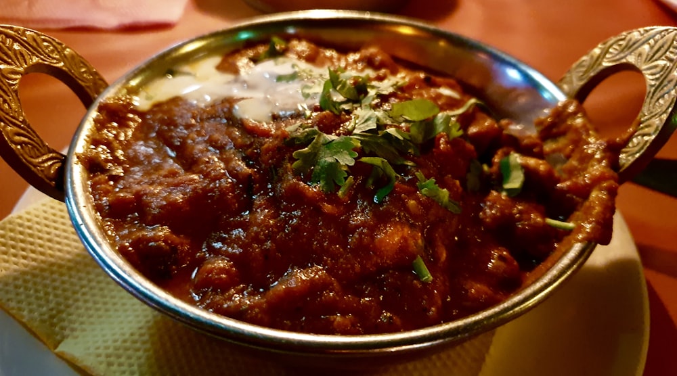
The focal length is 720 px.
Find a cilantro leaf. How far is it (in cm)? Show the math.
Pixel: (326, 160)
Opposite edges: (296, 172), (357, 144)
Size in the image = sqrt((357 - 296)^2 + (172 - 144)^2) = 67 px
True size: about 1.7 cm
Distance = focal length * true size / size in the image = 720 * 1.7 / 67 = 18.3 cm
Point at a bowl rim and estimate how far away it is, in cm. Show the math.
Pixel: (276, 335)
Opposite edges: (65, 184), (573, 270)
Size in the image = sqrt((573 - 65)^2 + (270 - 184)^2) = 515 px
True size: about 12.1 cm
Distance = focal length * true size / size in the image = 720 * 12.1 / 515 = 16.9 cm
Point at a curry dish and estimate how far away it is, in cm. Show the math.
Pixel: (342, 188)
Opposite edges: (86, 168), (610, 208)
Size in the image = sqrt((610 - 86)^2 + (208 - 168)^2) = 526 px
True size: about 14.2 cm
Distance = focal length * true size / size in the image = 720 * 14.2 / 526 = 19.4 cm
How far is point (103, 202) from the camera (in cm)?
18.9
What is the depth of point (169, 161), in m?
0.20
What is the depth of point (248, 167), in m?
0.20
